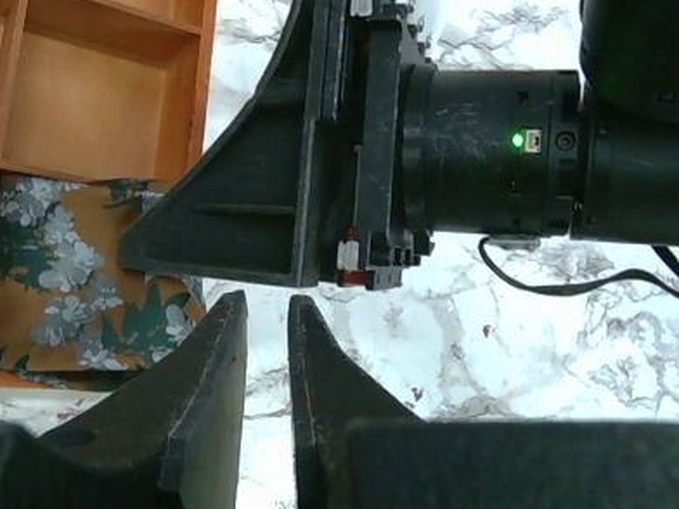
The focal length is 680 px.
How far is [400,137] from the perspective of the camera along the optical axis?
0.22 metres

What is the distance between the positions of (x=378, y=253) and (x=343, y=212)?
0.02m

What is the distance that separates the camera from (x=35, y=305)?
0.24 m

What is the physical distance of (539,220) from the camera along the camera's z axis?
216mm

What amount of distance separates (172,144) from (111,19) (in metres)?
0.07

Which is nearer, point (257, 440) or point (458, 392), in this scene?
point (257, 440)

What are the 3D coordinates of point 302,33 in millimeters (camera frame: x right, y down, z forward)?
(-12, -71, 215)

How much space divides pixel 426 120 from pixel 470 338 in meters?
0.29

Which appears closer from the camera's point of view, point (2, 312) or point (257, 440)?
point (2, 312)

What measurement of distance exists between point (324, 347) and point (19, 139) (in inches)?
10.31

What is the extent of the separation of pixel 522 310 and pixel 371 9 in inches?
14.08

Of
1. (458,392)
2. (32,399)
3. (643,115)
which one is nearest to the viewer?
(643,115)

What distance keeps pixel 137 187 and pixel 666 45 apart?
18.9 centimetres

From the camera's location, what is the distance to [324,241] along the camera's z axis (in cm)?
22.3

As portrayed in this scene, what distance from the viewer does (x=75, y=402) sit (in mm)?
323

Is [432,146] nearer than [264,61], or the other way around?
[432,146]

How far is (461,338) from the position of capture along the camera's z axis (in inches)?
18.92

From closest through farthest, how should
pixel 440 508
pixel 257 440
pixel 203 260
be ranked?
pixel 440 508, pixel 203 260, pixel 257 440

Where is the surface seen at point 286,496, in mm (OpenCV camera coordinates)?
(-30, 136, 389)

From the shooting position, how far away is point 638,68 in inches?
6.77

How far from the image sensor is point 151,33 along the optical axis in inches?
12.85

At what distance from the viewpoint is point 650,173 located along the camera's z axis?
199mm

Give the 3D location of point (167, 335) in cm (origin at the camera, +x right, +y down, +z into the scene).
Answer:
(-6.6, 3.1, 25.7)
